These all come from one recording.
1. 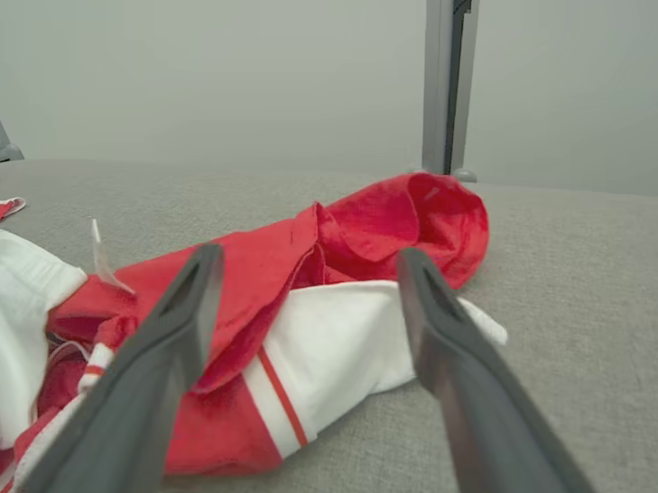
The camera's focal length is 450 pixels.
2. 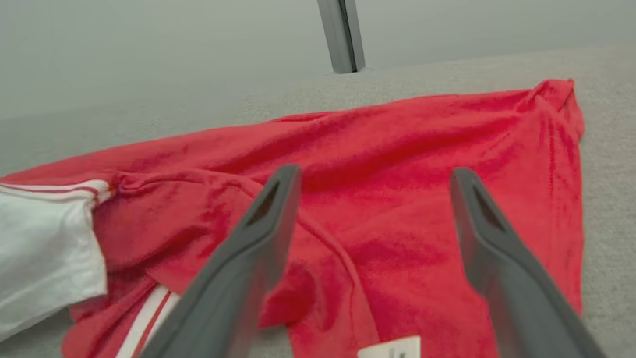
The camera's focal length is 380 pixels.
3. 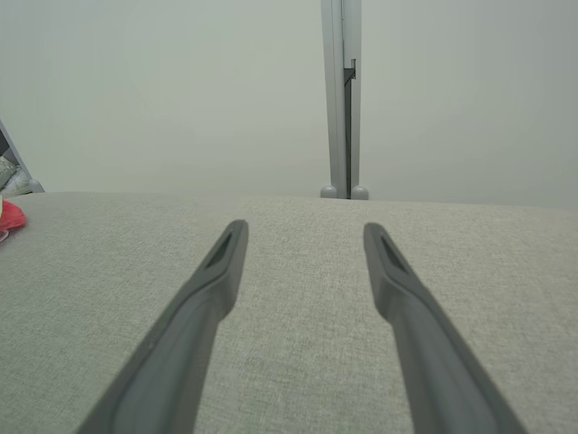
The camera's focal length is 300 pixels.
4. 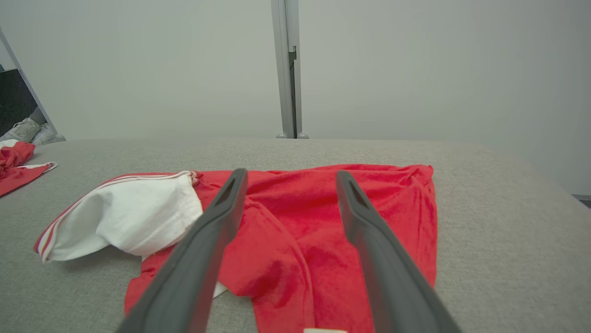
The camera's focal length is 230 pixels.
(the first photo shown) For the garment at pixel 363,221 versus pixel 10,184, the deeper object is pixel 10,184.
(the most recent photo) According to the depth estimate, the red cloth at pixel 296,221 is 9.0 inches from the camera.
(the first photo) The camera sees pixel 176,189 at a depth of 17.1 inches.
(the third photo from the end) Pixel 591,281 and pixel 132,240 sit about 8.9 inches from each other.
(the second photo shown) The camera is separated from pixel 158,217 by 8.6 inches.
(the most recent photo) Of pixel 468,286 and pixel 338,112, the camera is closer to pixel 468,286.
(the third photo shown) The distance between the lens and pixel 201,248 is 11.6 inches.
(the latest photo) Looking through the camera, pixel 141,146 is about 17.4 inches away.
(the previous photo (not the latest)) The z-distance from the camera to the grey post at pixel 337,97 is 22.4 inches.
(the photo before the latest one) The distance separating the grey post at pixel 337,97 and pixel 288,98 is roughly 3.9 inches.
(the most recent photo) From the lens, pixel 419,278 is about 2.4 inches away.
